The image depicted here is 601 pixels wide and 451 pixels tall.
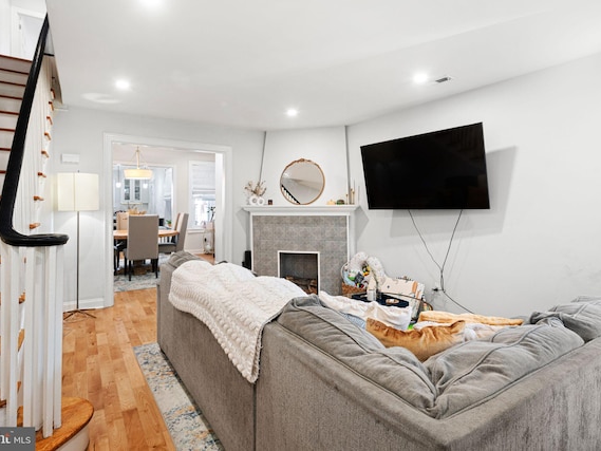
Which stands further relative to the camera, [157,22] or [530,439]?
[157,22]

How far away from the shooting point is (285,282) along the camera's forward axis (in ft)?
5.64

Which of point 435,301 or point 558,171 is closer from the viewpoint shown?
point 558,171

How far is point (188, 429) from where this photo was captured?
6.28ft

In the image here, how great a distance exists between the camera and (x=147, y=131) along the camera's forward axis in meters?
4.49

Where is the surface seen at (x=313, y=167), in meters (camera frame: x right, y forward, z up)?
(0.18, 5.11, 0.84)

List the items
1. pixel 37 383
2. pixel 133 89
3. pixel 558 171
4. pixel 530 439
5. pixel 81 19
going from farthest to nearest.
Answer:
pixel 133 89 > pixel 558 171 > pixel 81 19 > pixel 37 383 > pixel 530 439

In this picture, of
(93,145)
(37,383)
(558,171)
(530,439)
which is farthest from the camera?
(93,145)

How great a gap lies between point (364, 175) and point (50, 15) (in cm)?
331

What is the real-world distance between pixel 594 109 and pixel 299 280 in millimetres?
3732

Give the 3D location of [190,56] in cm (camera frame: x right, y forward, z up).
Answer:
(-87, 276, 133)

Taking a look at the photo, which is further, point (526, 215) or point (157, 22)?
point (526, 215)

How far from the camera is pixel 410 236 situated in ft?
13.8

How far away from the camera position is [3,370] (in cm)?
150

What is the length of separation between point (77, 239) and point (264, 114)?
265 cm

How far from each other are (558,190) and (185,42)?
3.19m

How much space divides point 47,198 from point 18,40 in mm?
2944

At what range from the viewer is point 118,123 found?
14.2 ft

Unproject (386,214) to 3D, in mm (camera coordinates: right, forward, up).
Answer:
(1097, 4502, 135)

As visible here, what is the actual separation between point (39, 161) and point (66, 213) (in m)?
1.50

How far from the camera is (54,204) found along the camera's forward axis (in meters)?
3.98

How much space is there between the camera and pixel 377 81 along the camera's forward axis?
3.32 m

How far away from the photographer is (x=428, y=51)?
268cm
